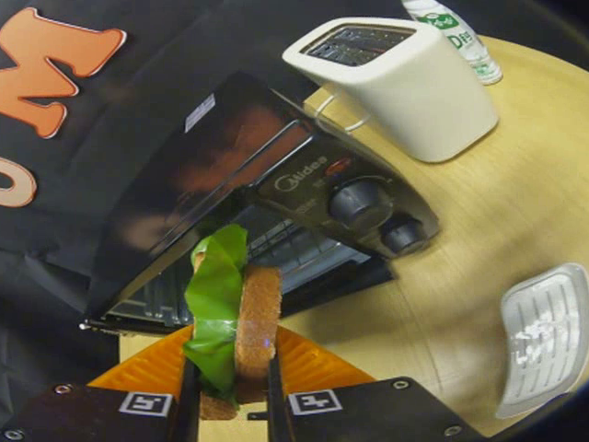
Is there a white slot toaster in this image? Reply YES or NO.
YES
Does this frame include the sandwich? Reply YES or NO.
YES
